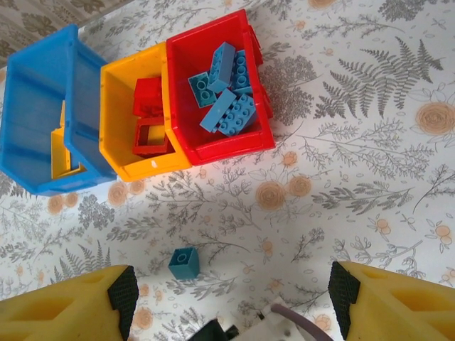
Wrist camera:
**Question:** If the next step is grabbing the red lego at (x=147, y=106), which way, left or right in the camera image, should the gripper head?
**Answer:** left

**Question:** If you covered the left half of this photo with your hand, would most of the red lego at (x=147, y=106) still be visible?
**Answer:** no

